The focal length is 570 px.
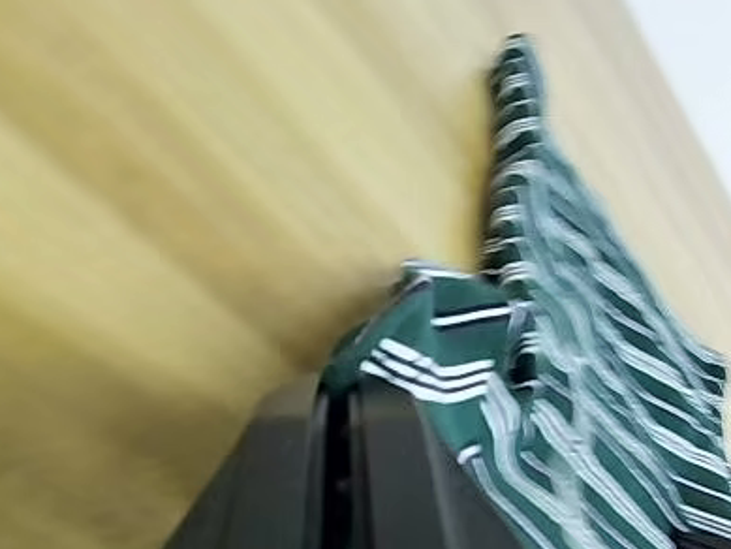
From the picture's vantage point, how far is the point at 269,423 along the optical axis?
0.074 meters

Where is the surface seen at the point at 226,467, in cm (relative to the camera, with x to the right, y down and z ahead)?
(-1.7, 2.4, 6.6)

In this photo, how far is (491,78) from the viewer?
1.044 feet

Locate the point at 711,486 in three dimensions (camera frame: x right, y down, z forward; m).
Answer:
(0.192, 0.119, 0.330)

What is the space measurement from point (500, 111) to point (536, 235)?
69mm

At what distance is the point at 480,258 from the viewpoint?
0.240 m

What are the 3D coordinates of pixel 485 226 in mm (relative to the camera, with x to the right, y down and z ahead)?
(49, -19, 252)

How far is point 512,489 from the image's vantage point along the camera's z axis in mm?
178

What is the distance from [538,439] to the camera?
0.200 metres

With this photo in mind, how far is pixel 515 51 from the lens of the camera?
318 millimetres

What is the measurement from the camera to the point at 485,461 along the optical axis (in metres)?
0.170

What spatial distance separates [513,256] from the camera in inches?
9.23

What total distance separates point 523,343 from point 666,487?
0.499ft

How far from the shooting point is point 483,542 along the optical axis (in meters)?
0.062
